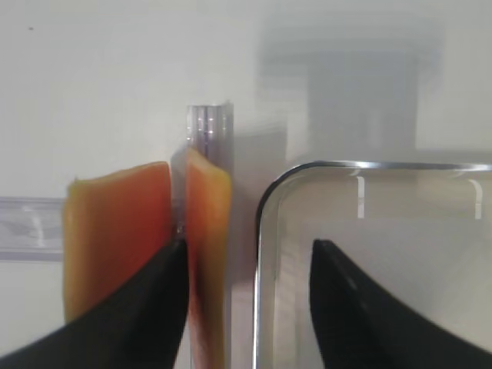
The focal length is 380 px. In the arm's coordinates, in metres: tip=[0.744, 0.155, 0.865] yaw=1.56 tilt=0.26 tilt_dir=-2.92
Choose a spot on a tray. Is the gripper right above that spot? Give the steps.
Tray: at (265, 202)
Spot straight below the gripper: (256, 205)
Error right in the image ≈ 0.005 m
Error up in the image ≈ 0.002 m
Image right, in the arm's axes = (cos(yaw), sin(yaw)) = (cos(1.56), sin(1.56)) = (0.011, 1.000)
Image up, in the arm's axes = (-sin(yaw), cos(yaw)) = (-1.000, 0.011)
Move = error right × image right + error up × image up = 0.005 × (0.011, 1.000) + 0.002 × (-1.000, 0.011) = (-0.002, 0.005) m
Target = tip + move = (0.744, 0.155) + (-0.002, 0.005) = (0.742, 0.160) m
Distance to move = √((-0.002)² + 0.005²) = 0.005 m
Lined up (within 0.02 m)? 0.005 < 0.02, so yes
